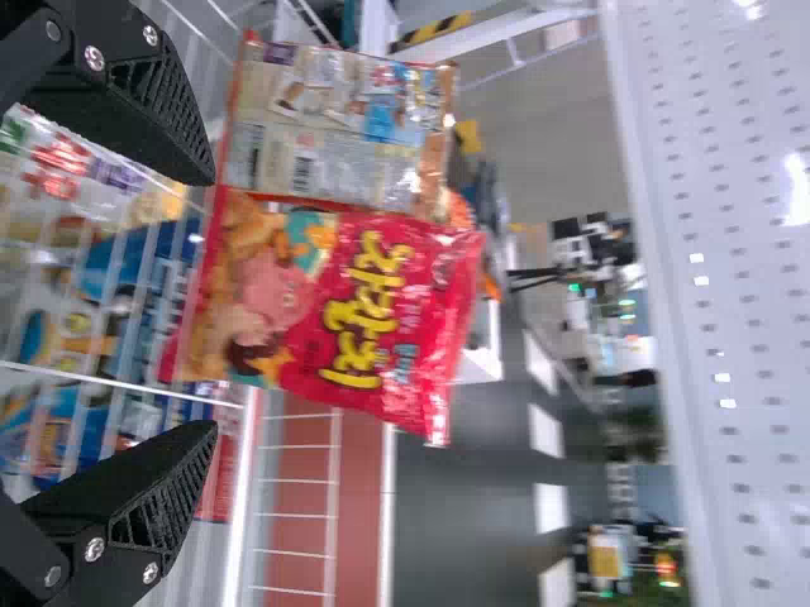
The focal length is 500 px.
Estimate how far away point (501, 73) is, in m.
1.790
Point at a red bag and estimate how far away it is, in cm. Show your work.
Position in the image: (344, 309)
Edge pixels: (200, 278), (463, 340)
Size in pixels = sqrt((463 - 200)**2 + (340 - 278)**2) = 270 px
Actual size ~ 22.8 cm
Distance from the camera = focal length * actual size / size in pixels = 500 * 22.8 / 270 = 42.2 cm
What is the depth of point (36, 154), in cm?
49.5
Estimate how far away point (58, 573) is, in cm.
8.4
